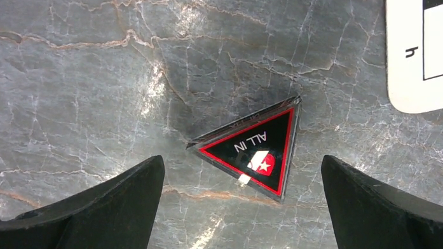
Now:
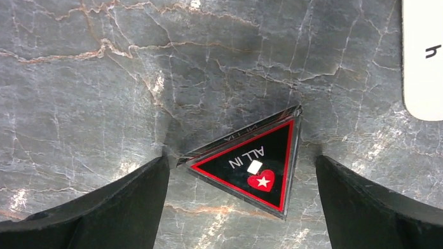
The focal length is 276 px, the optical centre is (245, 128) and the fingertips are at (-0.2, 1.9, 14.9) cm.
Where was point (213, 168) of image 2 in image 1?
[219, 151]
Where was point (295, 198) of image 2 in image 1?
[292, 185]
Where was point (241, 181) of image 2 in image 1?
[244, 165]
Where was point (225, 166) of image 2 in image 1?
[230, 150]
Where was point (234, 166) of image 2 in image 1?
[239, 150]
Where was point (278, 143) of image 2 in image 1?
[279, 129]
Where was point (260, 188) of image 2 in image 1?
[261, 172]
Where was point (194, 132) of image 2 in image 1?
[203, 118]
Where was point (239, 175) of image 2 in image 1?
[242, 159]
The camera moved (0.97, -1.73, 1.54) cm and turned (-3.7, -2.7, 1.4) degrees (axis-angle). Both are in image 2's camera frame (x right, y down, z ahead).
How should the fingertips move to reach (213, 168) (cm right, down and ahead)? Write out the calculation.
Match in image 1: (219, 151)
Lens distortion: small
Corrected for the turn = (219, 151) rotated by (3.7, 2.7, -1.4) degrees = (232, 134)
Shift in y = 134 - 168 = -34 px
Pixels from centre = 134 - 128 = 6 px
Depth = (focal length * move down - pixels from centre * move ahead) / shift = (276 * (-1.73) - 6 * 1.54) / (-34) = (-477.48 - 9.24) / (-34) = -486.72 / (-34) = 14.3 cm
Right of the camera = (x - centre x) * depth / focal length = (213 - 245) * 14.3 / 276 = -1.7 cm
Down from the camera = (y - centre y) * depth / focal length = (168 - 128) * 14.3 / 276 = 2.1 cm
From the fingertips = (right, down, depth) - fingertips = (-1.7, 2.1, 14.3) - (-0.2, 1.9, 14.9) = (-1.5, 0.2, -0.6) cm
Between the fingers? yes
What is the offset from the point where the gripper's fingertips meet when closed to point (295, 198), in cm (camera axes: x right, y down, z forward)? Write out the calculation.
Match in image 1: (292, 185)
Lens distortion: small
Corrected for the turn = (292, 185) rotated by (3.7, 2.7, -1.4) degrees = (306, 166)
Shift in y = 166 - 198 = -32 px
Pixels from centre = 166 - 128 = 38 px
Depth = (focal length * move down - pixels from centre * move ahead) / shift = (276 * (-1.73) - 38 * 1.54) / (-32) = (-477.48 - 58.52) / (-32) = -536 / (-32) = 16.8 cm
Right of the camera = (x - centre x) * depth / focal length = (295 - 245) * 16.8 / 276 = 3.0 cm
Down from the camera = (y - centre y) * depth / focal length = (198 - 128) * 16.8 / 276 = 4.3 cm
From the fingertips = (right, down, depth) - fingertips = (3.0, 4.3, 16.8) - (-0.2, 1.9, 14.9) = (3.2, 2.4, 1.9) cm
Between the fingers? no
